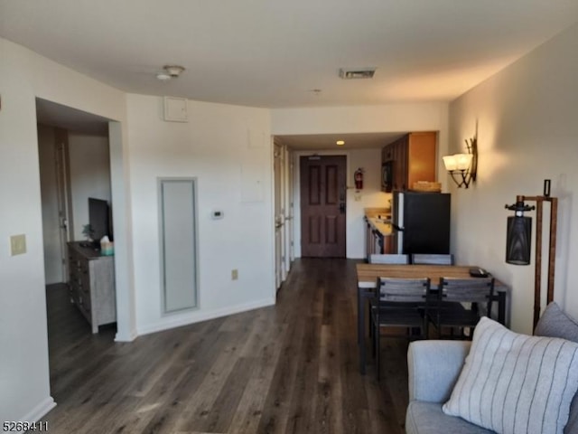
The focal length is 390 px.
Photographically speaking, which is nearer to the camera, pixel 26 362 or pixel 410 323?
pixel 26 362

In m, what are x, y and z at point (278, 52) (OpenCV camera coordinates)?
(-0.07, -1.07, 2.57)

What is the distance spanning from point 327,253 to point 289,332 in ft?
12.7

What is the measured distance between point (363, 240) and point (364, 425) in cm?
531

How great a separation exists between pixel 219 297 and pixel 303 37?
120 inches

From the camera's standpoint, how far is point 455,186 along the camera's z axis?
4.02 m

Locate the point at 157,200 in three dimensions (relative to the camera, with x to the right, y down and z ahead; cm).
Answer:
(-133, -17, 400)

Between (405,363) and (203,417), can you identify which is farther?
(405,363)

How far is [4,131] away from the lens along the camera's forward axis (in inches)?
89.8

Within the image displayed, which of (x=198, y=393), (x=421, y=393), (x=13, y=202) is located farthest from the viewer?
(x=198, y=393)

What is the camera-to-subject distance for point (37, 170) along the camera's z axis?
2.56m

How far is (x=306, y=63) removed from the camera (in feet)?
9.20

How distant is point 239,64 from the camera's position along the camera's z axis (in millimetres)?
2828

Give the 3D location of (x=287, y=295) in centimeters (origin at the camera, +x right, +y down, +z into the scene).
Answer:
(-2, 105, 529)

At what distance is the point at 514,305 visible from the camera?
2.81m

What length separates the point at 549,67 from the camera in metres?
2.35

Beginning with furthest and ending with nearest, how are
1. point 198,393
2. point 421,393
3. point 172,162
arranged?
point 172,162, point 198,393, point 421,393

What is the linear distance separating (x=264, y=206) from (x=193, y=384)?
7.48 ft

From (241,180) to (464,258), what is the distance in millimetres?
2488

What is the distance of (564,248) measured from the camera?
222 centimetres

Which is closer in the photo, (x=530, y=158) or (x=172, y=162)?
(x=530, y=158)

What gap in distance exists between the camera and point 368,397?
2756 mm

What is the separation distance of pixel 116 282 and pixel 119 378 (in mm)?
1015
